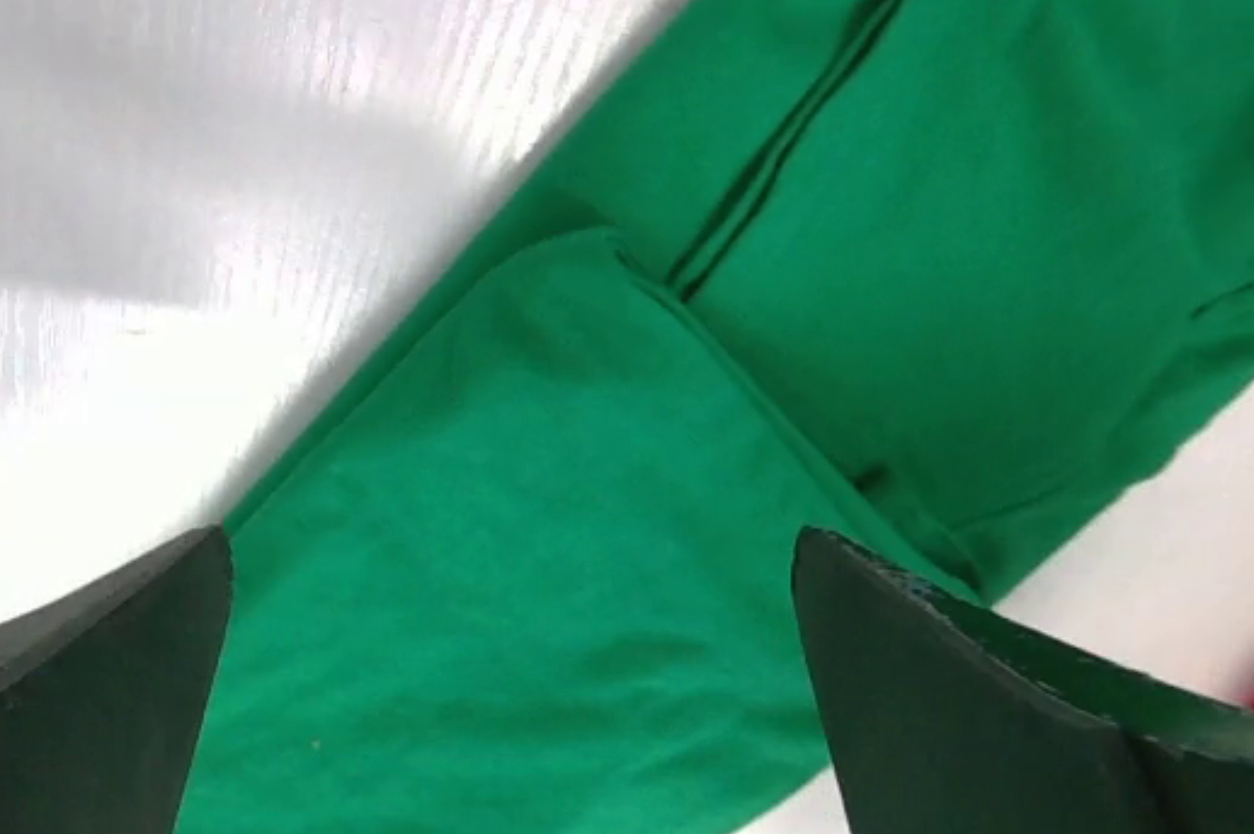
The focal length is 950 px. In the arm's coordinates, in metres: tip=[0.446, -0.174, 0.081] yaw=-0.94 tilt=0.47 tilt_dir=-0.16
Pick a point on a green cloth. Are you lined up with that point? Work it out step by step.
Green cloth: pixel (910, 248)
Where the gripper would land: (420, 386)
Gap right in the picture ≈ 0.113 m
Gap up in the picture ≈ 0.016 m
Picture right, in the arm's axes = (cos(yaw), sin(yaw)) = (cos(-0.94), sin(-0.94)) = (0.590, -0.808)
Picture up, in the arm's axes = (-sin(yaw), cos(yaw)) = (0.808, 0.590)
Move = gap right × picture right + gap up × picture up = 0.113 × (0.590, -0.808) + 0.016 × (0.808, 0.590) = (0.080, -0.082) m
New position = tip + move = (0.446, -0.174) + (0.080, -0.082) = (0.526, -0.256) m
Length of the move = √(0.080² + (-0.082)²) = 0.115 m
Lined up (within 0.02 m)? 0.115 ≥ 0.02, so no
